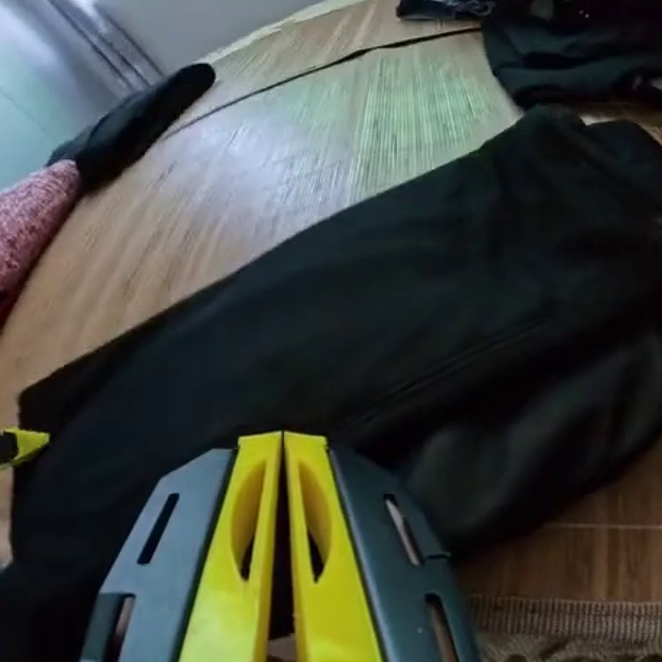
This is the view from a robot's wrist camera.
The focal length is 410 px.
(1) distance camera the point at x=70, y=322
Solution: 58.5 centimetres
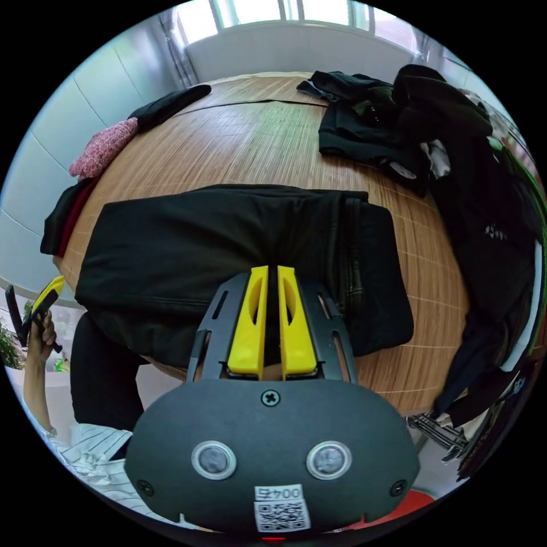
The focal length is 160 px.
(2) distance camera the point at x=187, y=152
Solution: 34.6 centimetres
